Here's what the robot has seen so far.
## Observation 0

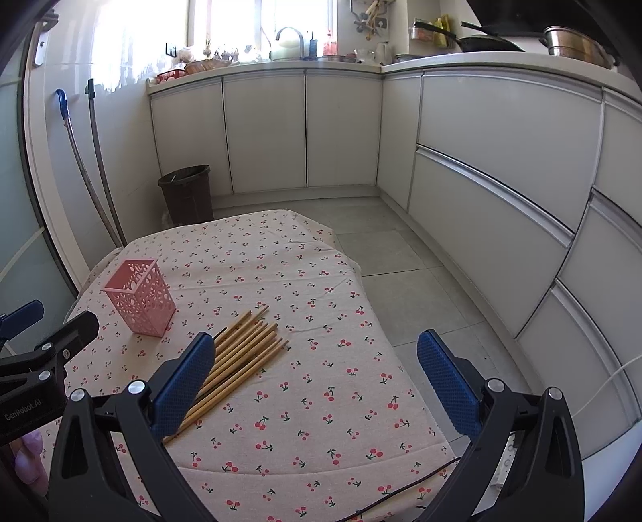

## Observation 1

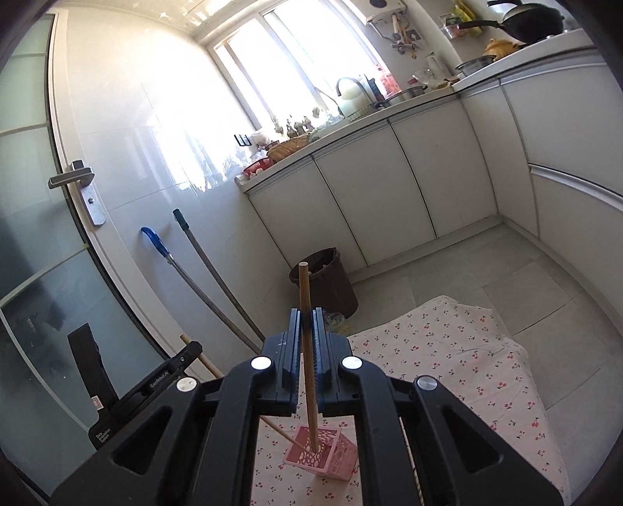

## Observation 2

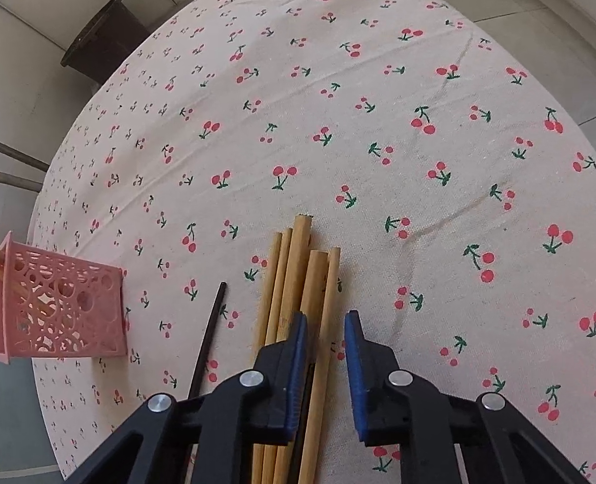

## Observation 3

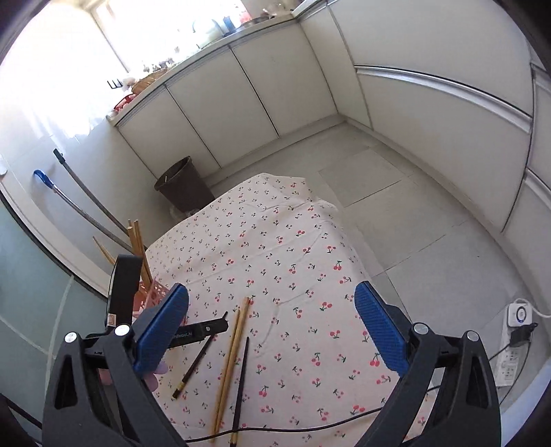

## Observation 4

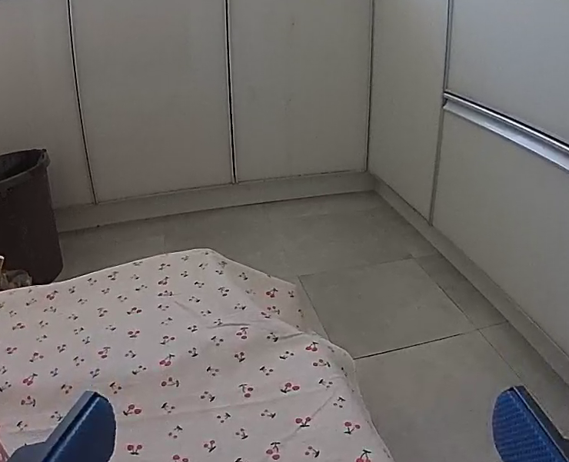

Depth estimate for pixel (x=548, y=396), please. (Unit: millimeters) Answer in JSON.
{"estimate_mm": 711}
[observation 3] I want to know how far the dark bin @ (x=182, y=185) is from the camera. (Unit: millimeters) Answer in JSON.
{"estimate_mm": 1000}
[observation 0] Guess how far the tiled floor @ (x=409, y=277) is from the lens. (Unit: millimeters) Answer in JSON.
{"estimate_mm": 835}
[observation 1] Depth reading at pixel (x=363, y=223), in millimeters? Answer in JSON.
{"estimate_mm": 1165}
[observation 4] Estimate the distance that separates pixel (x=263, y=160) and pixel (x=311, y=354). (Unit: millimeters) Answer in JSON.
{"estimate_mm": 931}
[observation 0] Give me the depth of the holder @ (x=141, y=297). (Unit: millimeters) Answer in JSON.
{"estimate_mm": 272}
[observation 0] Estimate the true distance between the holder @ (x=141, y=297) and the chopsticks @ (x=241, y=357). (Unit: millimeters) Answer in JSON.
{"estimate_mm": 161}
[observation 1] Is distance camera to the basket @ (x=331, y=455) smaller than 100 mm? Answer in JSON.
{"estimate": false}
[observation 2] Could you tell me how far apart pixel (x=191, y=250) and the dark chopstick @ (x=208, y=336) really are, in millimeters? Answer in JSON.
{"estimate_mm": 53}
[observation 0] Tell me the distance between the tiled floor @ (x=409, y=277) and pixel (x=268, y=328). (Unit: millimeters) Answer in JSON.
{"estimate_mm": 642}
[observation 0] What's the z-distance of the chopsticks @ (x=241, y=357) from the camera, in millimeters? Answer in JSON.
{"estimate_mm": 295}
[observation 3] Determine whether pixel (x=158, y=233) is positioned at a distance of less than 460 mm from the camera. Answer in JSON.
{"estimate": false}
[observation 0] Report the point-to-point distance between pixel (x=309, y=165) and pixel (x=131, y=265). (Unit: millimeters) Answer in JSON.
{"estimate_mm": 1097}
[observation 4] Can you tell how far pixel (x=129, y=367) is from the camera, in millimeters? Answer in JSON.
{"estimate_mm": 447}
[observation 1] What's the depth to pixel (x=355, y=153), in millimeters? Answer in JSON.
{"estimate_mm": 1020}
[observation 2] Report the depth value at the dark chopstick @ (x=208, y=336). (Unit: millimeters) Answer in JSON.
{"estimate_mm": 158}
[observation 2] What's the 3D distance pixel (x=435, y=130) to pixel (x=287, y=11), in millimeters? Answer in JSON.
{"estimate_mm": 163}
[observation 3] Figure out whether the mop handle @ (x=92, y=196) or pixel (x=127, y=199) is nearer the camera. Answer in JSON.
{"estimate": "mop handle @ (x=92, y=196)"}
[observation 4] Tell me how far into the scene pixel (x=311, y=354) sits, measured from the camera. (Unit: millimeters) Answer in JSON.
{"estimate_mm": 479}
